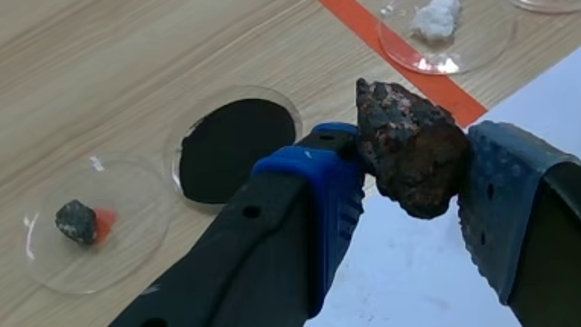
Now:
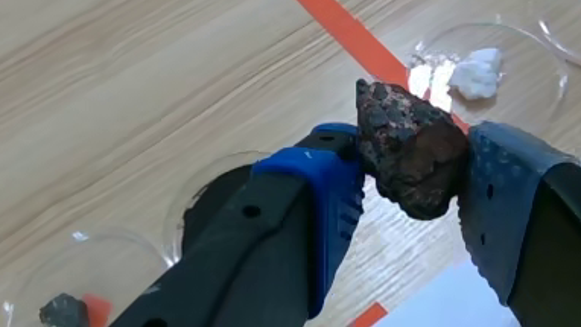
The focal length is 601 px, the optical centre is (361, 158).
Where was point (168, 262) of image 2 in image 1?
[166, 181]
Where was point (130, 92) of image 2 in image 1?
[138, 49]
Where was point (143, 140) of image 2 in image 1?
[149, 86]
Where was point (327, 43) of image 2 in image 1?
[311, 2]
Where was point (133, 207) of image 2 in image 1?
[138, 138]
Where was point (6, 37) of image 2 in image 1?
[33, 12]
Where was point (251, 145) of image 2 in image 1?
[241, 85]
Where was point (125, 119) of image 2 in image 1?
[133, 71]
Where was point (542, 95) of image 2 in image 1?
[495, 34]
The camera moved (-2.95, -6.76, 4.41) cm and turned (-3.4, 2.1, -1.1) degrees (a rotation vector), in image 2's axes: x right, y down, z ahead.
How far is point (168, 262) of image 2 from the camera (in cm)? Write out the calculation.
In image 1: (166, 181)
Lens distortion: small
With the camera's turn undone = (166, 181) rotated by (3.4, -2.1, 1.1) degrees = (141, 141)
Shift in y = 141 - 262 = -121 px
Pixels from centre = 141 - 158 = -17 px
Depth = (focal length * move down - pixels from centre * move ahead) / shift = (601 * (-6.76) - (-17) * 4.41) / (-121) = (-4062.76 - (-74.97)) / (-121) = -3987.79 / (-121) = 33.0 cm
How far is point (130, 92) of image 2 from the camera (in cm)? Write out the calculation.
In image 1: (138, 49)
Lens distortion: small
With the camera's turn undone = (138, 49) rotated by (3.4, -2.1, 1.1) degrees = (112, 5)
Shift in y = 5 - 92 = -87 px
Pixels from centre = 5 - 158 = -153 px
Depth = (focal length * move down - pixels from centre * move ahead) / shift = (601 * (-6.76) - (-153) * 4.41) / (-87) = (-4062.76 - (-674.73)) / (-87) = -3388.03 / (-87) = 38.9 cm
